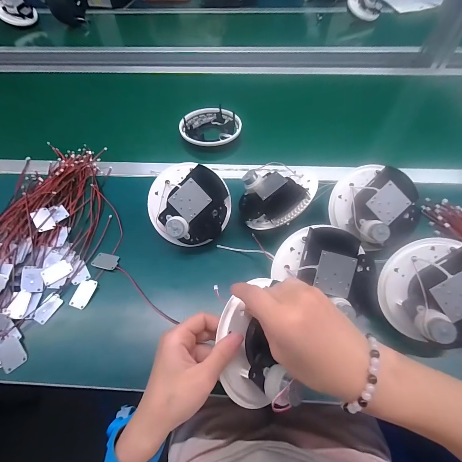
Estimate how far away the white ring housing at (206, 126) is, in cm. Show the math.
Opposite edges: (179, 130), (242, 124)
Physical span ≈ 14.2 cm
Apparent span = √((242 − 179)² + (130 − 124)²) = 63 px
Focal length ≈ 250 px
Depth = focal length × physical span / apparent span = 250 × 14.2 / 63 = 56.3 cm
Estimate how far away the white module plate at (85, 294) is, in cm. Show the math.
Opposite edges: (91, 279), (75, 308)
Physical span ≈ 4.6 cm
Apparent span = √((91 − 75)² + (308 − 279)²) = 33 px
Depth = focal length × physical span / apparent span = 250 × 4.6 / 33 = 34.8 cm
